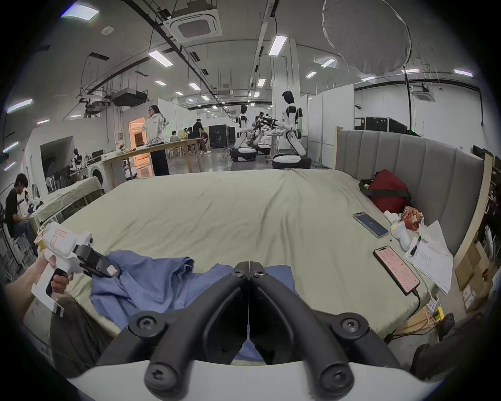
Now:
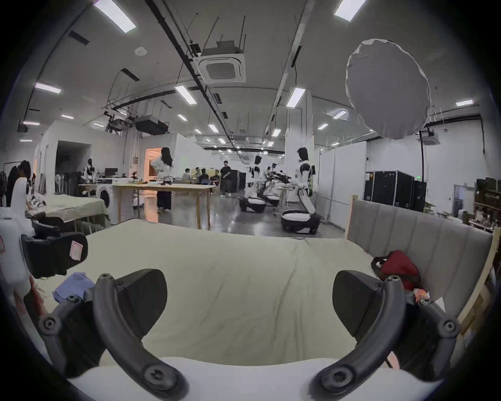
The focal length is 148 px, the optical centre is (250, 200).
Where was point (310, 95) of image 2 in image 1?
[295, 43]
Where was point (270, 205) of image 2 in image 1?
[262, 154]
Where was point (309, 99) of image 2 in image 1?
[293, 48]
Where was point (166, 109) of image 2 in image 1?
[143, 78]
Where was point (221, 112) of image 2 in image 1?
[201, 70]
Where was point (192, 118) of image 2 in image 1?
[171, 81]
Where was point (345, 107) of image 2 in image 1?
[334, 56]
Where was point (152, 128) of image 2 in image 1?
[131, 100]
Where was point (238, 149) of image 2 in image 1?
[223, 104]
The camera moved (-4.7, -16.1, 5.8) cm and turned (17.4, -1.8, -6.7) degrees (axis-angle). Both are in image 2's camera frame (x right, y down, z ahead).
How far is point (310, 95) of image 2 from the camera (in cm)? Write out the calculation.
In image 1: (295, 43)
Lens distortion: too large to triangulate
Depth: about 517.3 cm
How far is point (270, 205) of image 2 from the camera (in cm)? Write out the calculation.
In image 1: (262, 154)
Lens distortion: small
With the camera's turn undone = (262, 154) rotated by (-17.4, 1.8, 6.7) degrees = (269, 202)
Parallax in y = 202 - 205 = -3 px, too small to triangulate
Depth: about 501.5 cm
